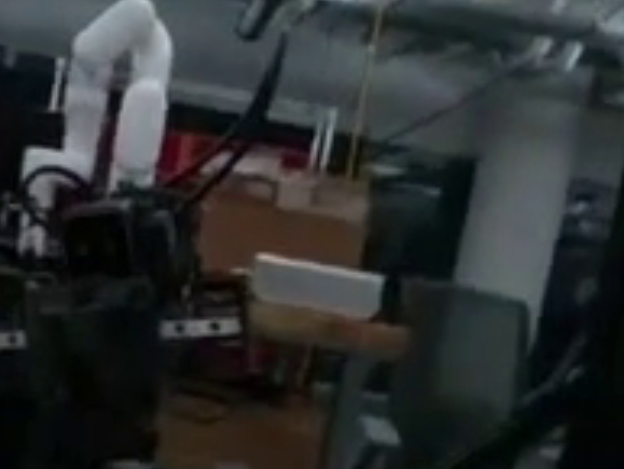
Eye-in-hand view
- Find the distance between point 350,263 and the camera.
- Somewhere near 2.999 metres.
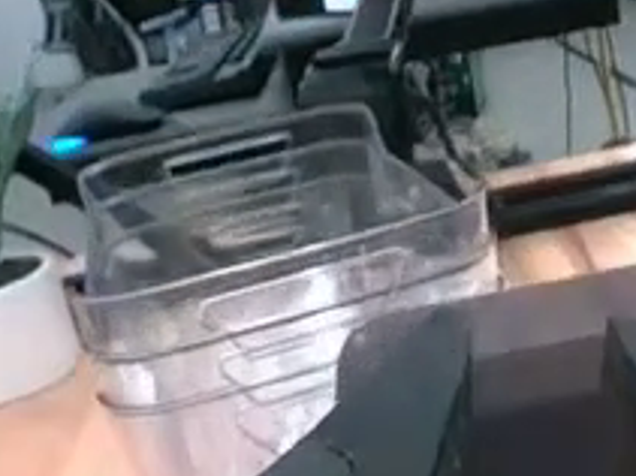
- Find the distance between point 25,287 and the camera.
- Somewhere near 0.672 metres.
